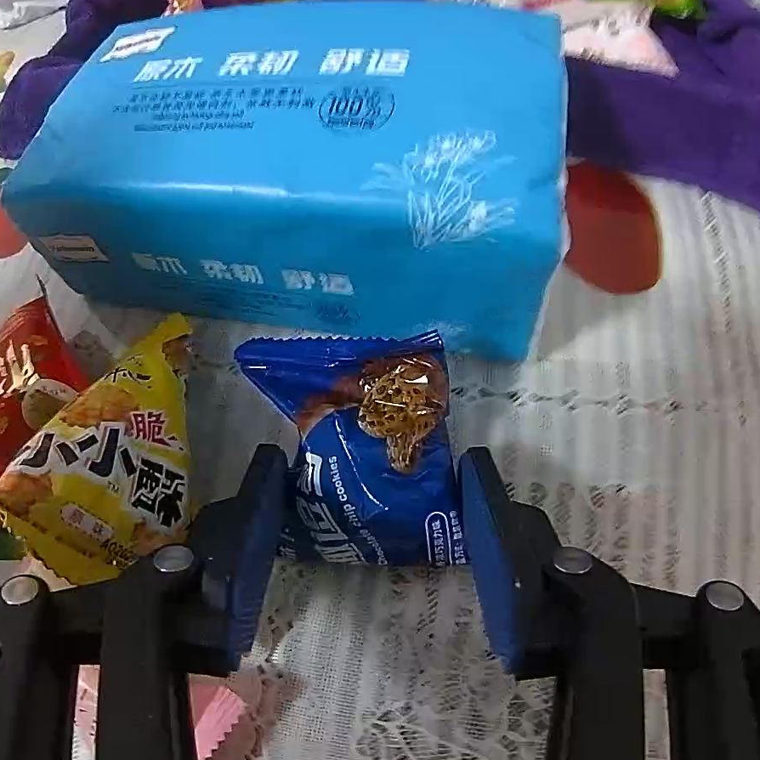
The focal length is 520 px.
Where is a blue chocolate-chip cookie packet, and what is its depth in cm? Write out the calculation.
Pixel: (347, 378)
Edges: (337, 336), (363, 562)
Size in the image = √((363 - 337)² + (562 - 336)²) = 227 px
Real size ≈ 5.4 cm
Depth = focal length · real size / size in the image = 520 · 5.4 / 227 = 12.4 cm
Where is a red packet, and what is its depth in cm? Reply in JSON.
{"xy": [10, 394], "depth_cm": 12.6}
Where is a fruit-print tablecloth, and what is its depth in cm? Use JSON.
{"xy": [660, 427], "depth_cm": 12.6}
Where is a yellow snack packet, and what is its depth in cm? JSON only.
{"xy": [109, 471], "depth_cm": 9.6}
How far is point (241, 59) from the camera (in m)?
0.122
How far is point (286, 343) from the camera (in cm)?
12.5
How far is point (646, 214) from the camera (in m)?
0.157
